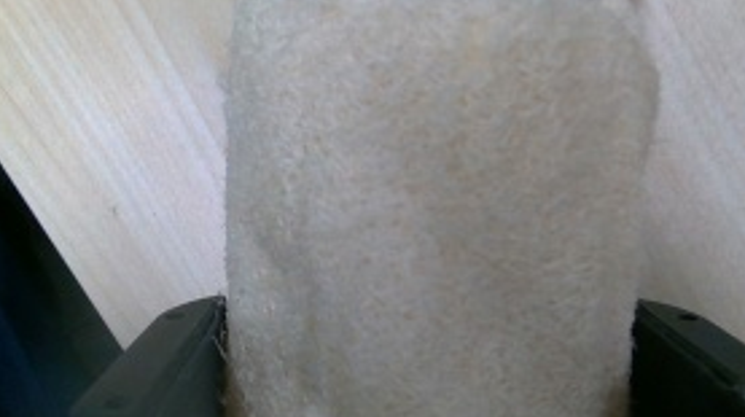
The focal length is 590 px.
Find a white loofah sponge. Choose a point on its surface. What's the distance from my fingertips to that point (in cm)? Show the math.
Where the fingertips would meet: at (416, 332), depth ≈ 11.2 cm
White loofah sponge: at (445, 95), depth ≈ 6.2 cm
Ahead = object depth - fingertip depth = 6.2 - 11.2 = -5.0 cm
Right of the fingertips ≈ -0.1 cm
Down from the fingertips ≈ -2.8 cm
Distance = √(ahead² + right² + down²) = √((-5.0)² + (-0.1)² + (-2.8)²) = 5.7 cm
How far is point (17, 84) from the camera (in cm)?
14.8
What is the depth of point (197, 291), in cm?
14.7
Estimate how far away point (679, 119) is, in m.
0.106
